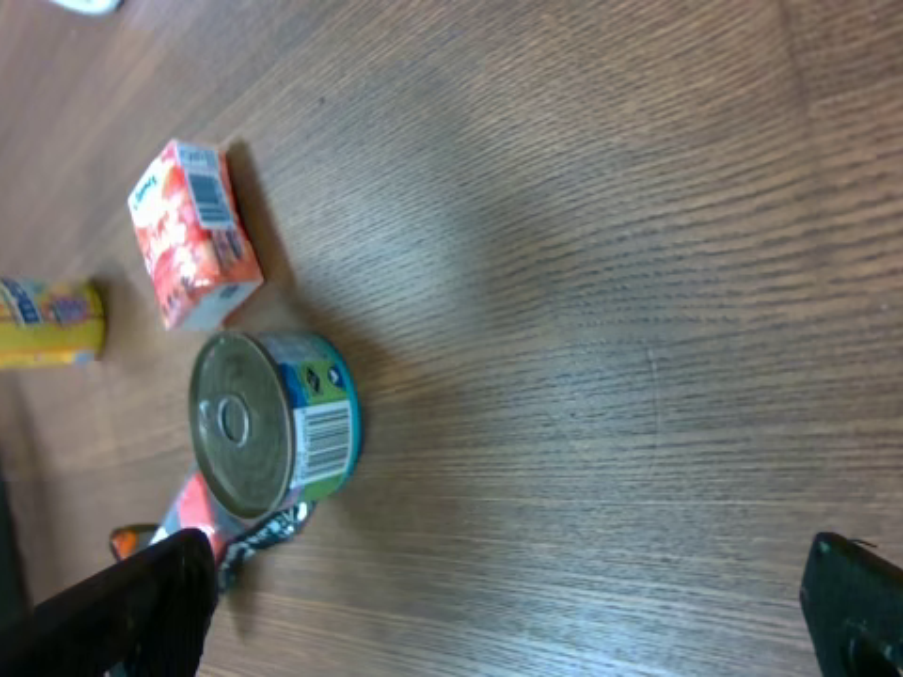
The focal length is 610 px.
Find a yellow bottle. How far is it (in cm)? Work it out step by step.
Position in the image: (8, 324)
Edge pixels: (10, 279), (10, 367)
Size in the image = 367 - 279 = 88 px
Actual size ≈ 5.4 cm
Depth = focal length × actual size / size in the image = 610 × 5.4 / 88 = 37.4 cm
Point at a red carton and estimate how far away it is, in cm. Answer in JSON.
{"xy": [196, 230], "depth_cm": 26.1}
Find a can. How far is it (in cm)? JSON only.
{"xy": [271, 424], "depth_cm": 22.8}
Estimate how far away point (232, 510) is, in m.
0.247
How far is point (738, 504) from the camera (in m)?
0.154
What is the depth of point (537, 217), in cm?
18.5
